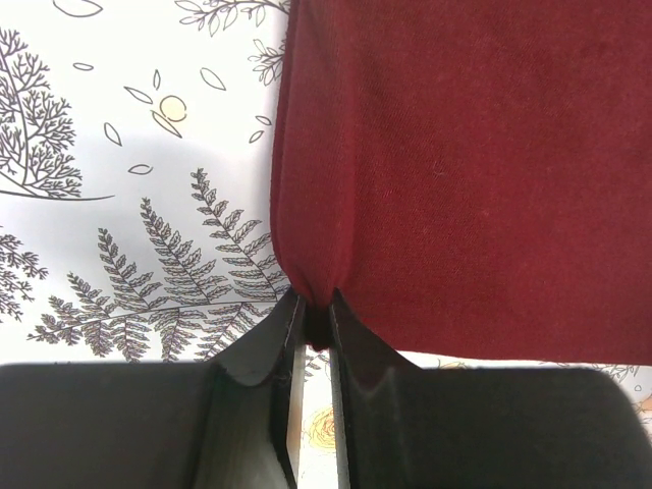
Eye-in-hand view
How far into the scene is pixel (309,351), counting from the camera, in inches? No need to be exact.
7 inches, roughly.
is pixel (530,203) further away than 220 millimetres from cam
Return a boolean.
False
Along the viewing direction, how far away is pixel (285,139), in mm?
Depth: 119 millimetres.
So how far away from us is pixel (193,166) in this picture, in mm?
Approximately 123 millimetres.
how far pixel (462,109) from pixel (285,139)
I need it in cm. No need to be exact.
Around 6 centimetres.
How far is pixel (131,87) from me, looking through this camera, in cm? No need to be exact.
Approximately 11 centimetres.
